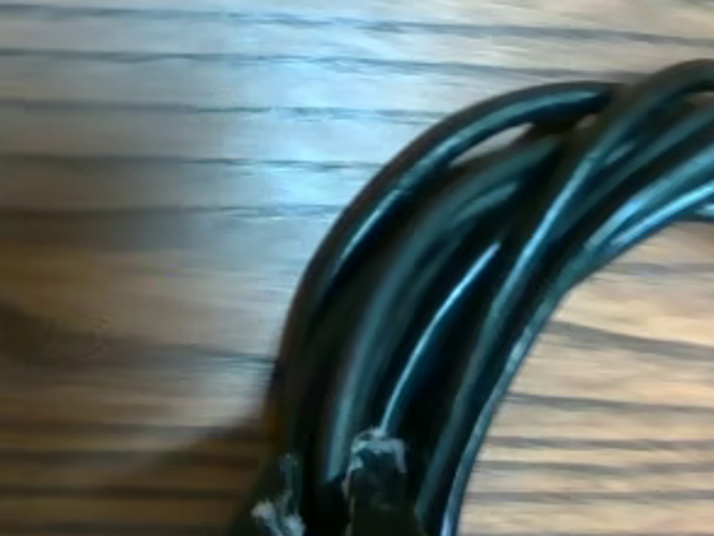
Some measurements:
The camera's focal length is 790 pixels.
From the lens, the surface at column 476, row 96 is about 116 mm away.
Looking through the camera, the surface at column 23, row 466 is about 102 mm away.
Looking through the camera, the surface at column 222, row 123 is about 106 mm away.
